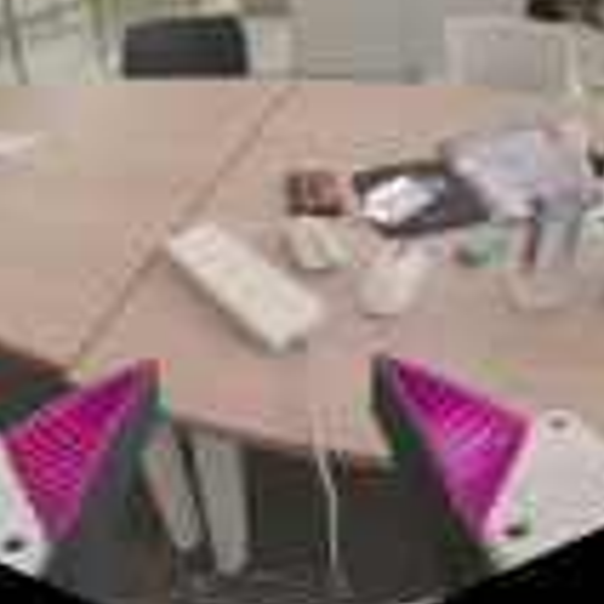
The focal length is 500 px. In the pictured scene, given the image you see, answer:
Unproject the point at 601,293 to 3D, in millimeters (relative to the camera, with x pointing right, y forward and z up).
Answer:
(377, 550, -13)

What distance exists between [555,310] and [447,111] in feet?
2.138

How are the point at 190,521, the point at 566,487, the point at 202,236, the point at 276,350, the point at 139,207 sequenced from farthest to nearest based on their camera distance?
the point at 190,521 > the point at 139,207 > the point at 202,236 > the point at 276,350 > the point at 566,487

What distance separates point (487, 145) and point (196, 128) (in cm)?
60.2

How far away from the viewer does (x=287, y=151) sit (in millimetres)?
894

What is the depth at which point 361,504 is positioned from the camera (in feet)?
4.983

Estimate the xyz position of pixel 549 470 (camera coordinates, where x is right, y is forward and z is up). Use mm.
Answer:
(49, 87, -37)

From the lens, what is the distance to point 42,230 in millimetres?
710

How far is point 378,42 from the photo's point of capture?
9.234 ft

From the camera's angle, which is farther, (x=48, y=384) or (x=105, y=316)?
(x=48, y=384)

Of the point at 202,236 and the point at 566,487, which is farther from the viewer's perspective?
the point at 202,236

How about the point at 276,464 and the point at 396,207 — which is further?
the point at 276,464

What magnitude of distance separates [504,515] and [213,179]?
0.805 meters

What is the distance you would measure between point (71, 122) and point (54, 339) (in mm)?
794

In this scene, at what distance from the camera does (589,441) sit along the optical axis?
92mm

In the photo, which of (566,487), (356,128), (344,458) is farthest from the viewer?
(356,128)

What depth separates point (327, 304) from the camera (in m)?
0.579

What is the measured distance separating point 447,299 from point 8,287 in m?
0.571

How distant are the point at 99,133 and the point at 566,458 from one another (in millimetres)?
1135

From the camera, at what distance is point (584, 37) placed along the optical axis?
7.262ft

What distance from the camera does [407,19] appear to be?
2.680m

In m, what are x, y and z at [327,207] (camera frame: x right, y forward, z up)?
(0.038, 0.721, 0.136)

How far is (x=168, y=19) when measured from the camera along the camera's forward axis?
5.053 ft
